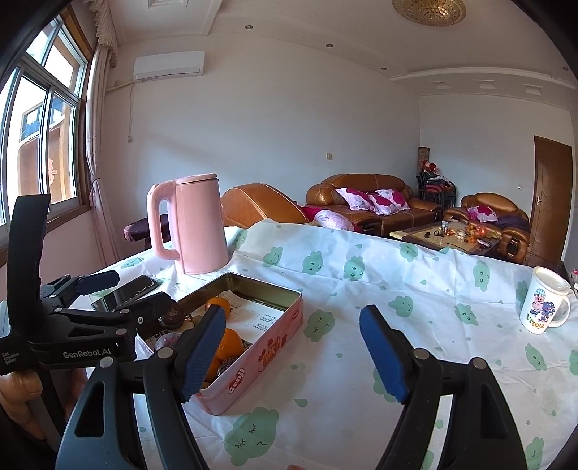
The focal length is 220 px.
Input: distance camera the point at x=171, y=342
Output: About 8.2in.
Input: What's the 3D distance the point at x=388, y=263 to the point at x=386, y=115?
Output: About 154.2in.
Input: What depth does the camera see the point at x=438, y=313 at?
Output: About 11.9in.
Input: Compute the depth of the point at x=386, y=115 in camera coordinates.
Output: About 124.2in.
